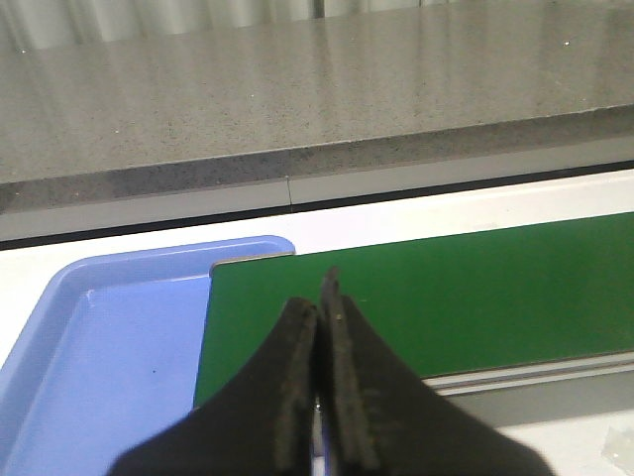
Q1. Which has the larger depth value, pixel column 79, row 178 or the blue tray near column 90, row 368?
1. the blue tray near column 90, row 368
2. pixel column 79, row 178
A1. 2.

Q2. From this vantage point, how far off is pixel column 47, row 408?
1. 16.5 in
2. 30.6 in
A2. 1.

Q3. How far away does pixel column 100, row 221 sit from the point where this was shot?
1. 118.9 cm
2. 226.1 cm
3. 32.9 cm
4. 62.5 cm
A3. 4.

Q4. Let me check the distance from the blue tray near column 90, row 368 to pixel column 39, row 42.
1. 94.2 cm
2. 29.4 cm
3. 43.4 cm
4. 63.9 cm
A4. 1.

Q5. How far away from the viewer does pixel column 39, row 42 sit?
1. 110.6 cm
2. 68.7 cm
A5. 1.

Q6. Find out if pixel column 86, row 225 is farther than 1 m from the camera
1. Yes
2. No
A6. 2.

